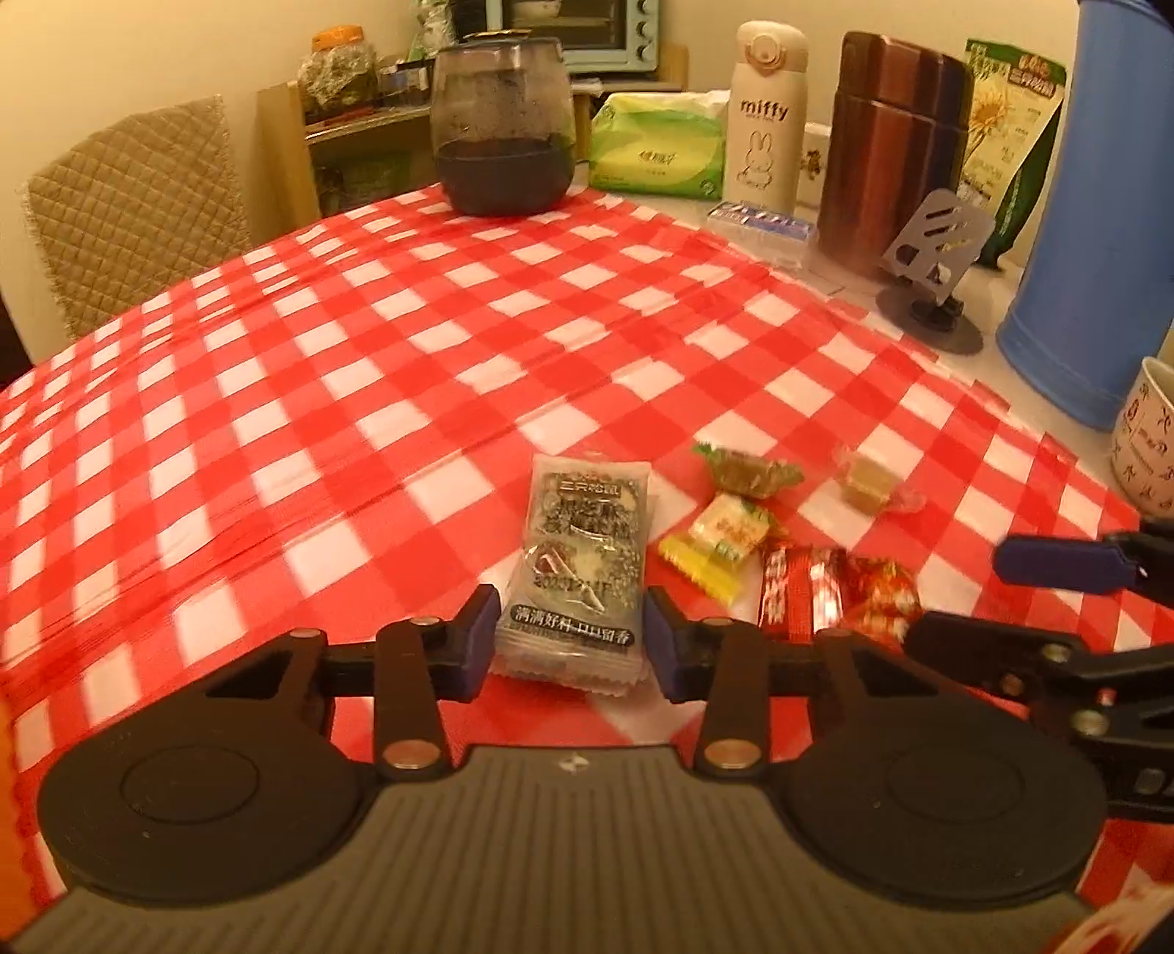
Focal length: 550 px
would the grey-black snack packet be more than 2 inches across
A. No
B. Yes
A.
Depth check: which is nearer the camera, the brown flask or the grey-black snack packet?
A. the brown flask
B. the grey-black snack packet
B.
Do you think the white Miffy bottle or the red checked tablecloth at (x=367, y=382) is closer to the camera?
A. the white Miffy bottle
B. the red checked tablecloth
B.
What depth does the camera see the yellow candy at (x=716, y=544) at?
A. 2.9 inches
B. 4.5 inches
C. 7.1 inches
C.
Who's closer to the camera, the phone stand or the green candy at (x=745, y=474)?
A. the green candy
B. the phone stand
A.
